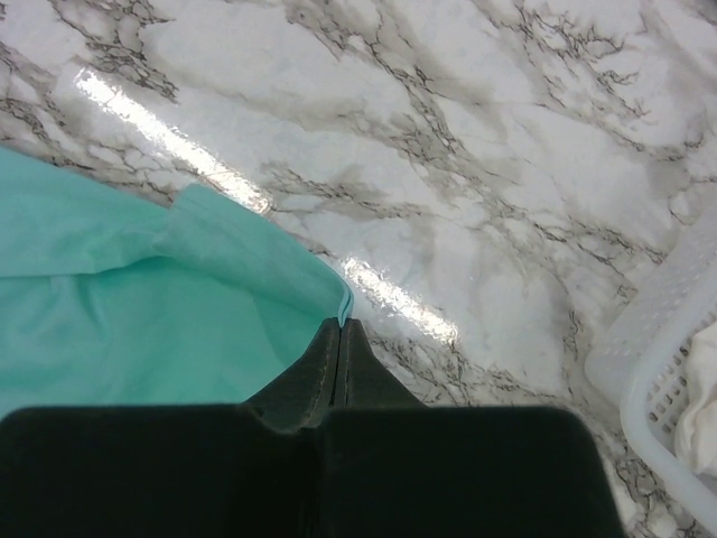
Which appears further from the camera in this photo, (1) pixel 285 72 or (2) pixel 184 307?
(1) pixel 285 72

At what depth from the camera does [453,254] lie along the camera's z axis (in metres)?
0.334

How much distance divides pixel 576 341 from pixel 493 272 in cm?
8.9

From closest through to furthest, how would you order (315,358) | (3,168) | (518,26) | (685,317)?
(315,358) < (685,317) < (3,168) < (518,26)

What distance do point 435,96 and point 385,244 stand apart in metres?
0.118

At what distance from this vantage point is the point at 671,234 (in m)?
0.357

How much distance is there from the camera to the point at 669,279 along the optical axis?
311mm

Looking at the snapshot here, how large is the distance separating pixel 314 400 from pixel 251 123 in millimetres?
275

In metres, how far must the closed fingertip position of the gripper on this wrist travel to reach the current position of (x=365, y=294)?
0.178

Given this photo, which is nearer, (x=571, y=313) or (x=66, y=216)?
(x=66, y=216)

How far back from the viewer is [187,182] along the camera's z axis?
1.014ft

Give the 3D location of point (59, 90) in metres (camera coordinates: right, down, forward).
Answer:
(-0.207, -0.124, 0.297)

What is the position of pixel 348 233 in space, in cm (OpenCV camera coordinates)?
(-0.9, -2.8, 32.4)

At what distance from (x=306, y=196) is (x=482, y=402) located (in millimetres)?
206

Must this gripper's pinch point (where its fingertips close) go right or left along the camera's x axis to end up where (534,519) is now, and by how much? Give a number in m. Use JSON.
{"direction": "right", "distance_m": 0.018}

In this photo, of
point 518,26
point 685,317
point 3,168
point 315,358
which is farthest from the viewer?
point 518,26

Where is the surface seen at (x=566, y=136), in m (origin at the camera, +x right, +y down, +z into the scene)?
(0.161, -0.106, 0.344)

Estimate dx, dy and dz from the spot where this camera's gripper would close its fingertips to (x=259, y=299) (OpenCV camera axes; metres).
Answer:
(-0.062, -0.001, 0.146)

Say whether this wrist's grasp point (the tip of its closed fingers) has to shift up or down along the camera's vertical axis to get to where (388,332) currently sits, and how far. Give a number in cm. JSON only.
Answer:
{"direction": "down", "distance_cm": 2.6}

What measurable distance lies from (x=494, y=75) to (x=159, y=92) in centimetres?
24.7

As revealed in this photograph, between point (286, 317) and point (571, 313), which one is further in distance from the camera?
point (571, 313)

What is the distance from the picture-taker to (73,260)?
28.1 cm

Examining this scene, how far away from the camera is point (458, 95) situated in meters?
0.333

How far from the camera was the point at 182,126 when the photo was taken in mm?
308

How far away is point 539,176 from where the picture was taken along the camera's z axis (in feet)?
1.122

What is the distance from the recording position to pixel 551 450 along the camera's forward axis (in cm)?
3.2

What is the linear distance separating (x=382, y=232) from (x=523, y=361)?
0.150 meters
